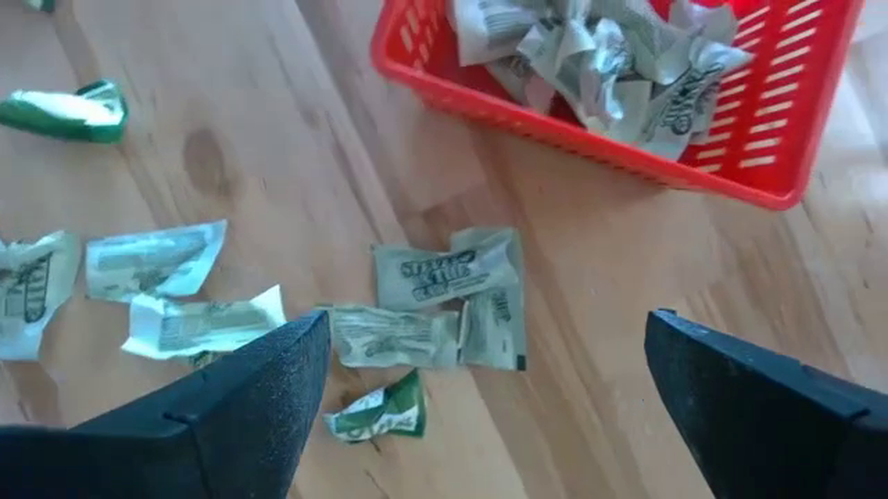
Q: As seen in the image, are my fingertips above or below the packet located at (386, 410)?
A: Above.
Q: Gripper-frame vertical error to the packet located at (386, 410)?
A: Down by 7.6 cm.
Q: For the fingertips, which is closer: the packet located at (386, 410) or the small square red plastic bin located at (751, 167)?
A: The packet.
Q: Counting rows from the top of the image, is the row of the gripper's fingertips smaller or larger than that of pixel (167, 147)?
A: Larger.
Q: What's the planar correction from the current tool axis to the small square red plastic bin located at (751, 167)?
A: Right by 10.3 cm and up by 2.6 cm.
